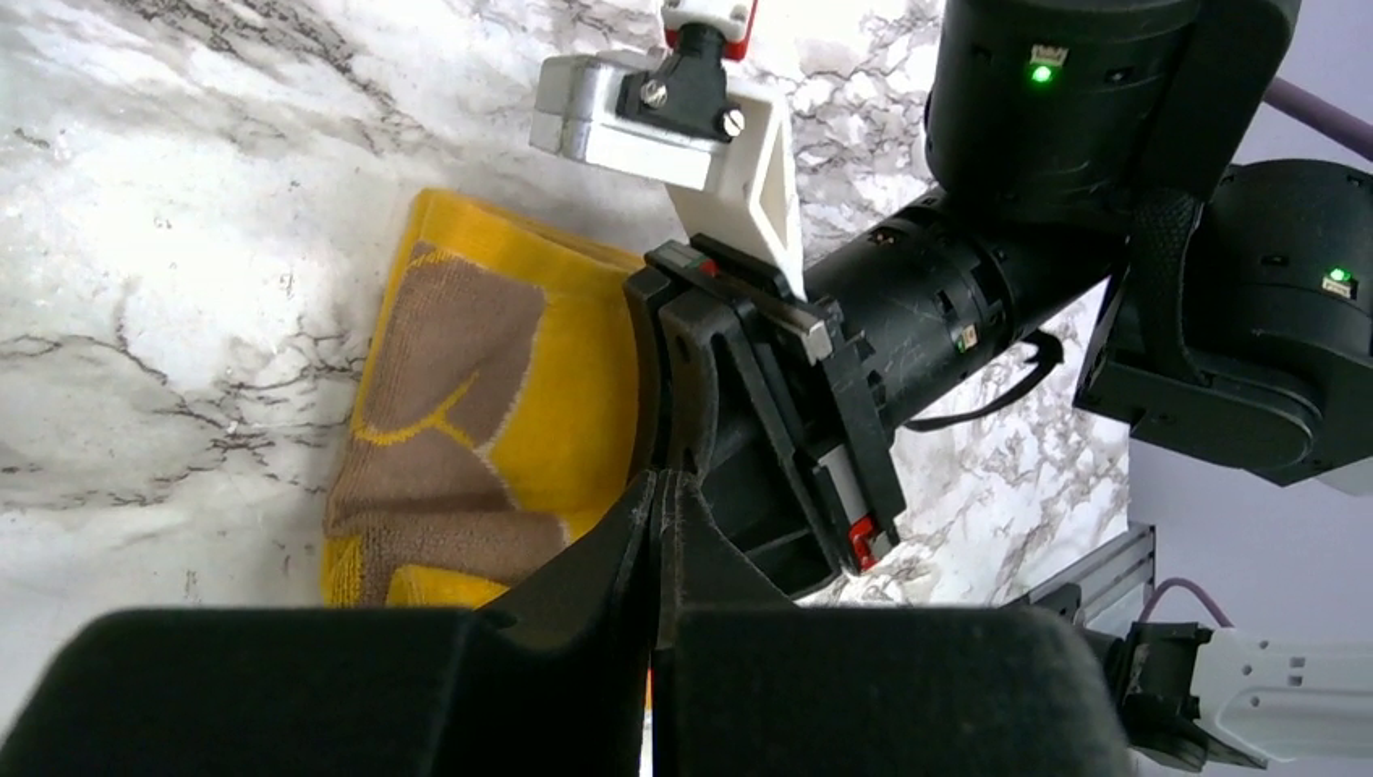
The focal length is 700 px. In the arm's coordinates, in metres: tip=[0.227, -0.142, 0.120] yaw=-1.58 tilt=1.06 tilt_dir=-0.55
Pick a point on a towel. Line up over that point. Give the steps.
Towel: at (483, 473)
Spot straight below the gripper: (451, 448)
Offset right in the image: about 0.011 m
Offset up in the image: about -0.009 m
Image right, in the arm's axes = (cos(yaw), sin(yaw)) = (cos(-1.58), sin(-1.58)) = (-0.009, -1.000)
Image up, in the arm's axes = (-sin(yaw), cos(yaw)) = (1.000, -0.009)
Move = offset right * image right + offset up * image up = 0.011 * (-0.009, -1.000) + (-0.009) * (1.000, -0.009) = (-0.009, -0.011) m
New position = tip + move = (0.227, -0.142) + (-0.009, -0.011) = (0.218, -0.153) m
Distance to move = sqrt((-0.009)^2 + (-0.011)^2) = 0.014 m
Lined up to begin with (within 0.02 m)? 0.014 < 0.02, so yes
